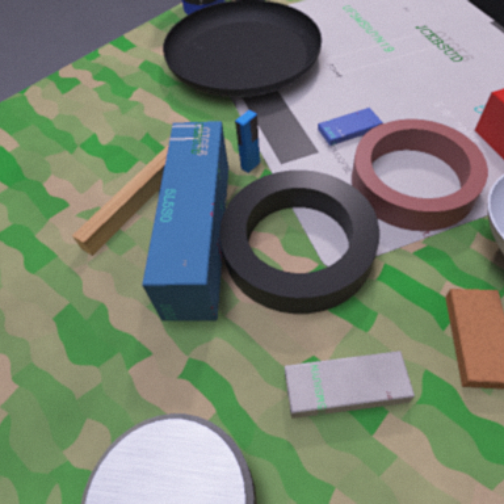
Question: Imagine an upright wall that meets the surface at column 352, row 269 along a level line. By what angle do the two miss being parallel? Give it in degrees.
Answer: 89

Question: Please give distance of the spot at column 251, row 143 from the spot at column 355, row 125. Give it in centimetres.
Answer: 10.3

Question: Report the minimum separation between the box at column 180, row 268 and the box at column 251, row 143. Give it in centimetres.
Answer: 1.0

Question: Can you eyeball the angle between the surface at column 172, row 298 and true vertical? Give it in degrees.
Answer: 0

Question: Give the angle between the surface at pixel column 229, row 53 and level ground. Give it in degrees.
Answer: 0

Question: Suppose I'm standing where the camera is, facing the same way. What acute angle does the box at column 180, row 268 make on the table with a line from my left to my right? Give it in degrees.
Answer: 89

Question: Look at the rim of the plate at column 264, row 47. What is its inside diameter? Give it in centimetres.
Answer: 16.2

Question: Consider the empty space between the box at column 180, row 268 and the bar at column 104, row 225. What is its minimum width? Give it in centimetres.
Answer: 0.4

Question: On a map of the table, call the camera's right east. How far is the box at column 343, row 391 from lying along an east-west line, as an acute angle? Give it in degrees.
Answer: 6

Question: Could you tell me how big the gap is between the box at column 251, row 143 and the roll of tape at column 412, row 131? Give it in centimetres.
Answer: 7.9

